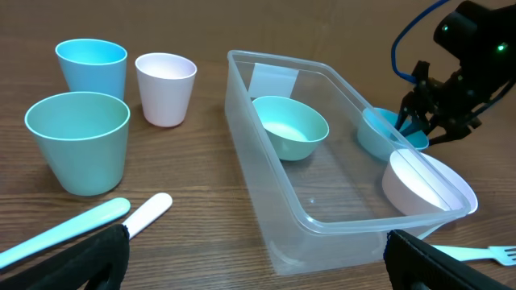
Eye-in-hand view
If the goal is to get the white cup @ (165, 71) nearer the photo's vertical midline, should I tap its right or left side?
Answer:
left
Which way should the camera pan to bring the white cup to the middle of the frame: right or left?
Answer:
left
